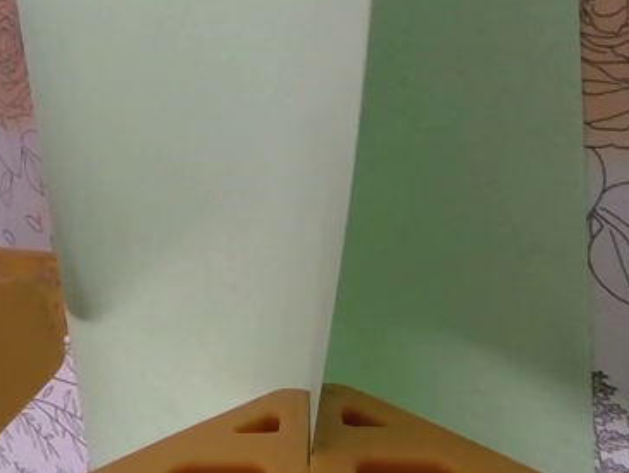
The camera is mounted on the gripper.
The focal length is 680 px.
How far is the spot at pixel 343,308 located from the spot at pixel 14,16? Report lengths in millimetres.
~113 millimetres
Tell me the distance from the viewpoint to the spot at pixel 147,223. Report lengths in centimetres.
The camera is 15 centimetres from the spot at pixel 147,223.
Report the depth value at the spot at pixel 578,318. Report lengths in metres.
Estimated at 0.10 metres.
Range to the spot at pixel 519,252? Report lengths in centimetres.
Somewhere near 10 centimetres.
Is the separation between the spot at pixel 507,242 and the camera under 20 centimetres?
Yes
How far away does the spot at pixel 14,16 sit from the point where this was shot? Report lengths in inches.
6 inches, roughly.
